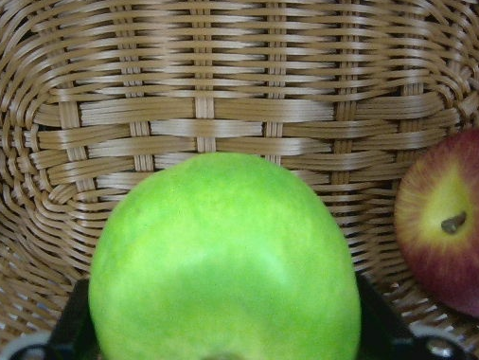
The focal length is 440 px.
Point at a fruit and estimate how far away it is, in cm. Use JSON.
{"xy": [221, 261], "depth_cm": 11.6}
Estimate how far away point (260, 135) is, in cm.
21.0
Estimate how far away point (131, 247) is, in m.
0.124
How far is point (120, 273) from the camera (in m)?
0.122
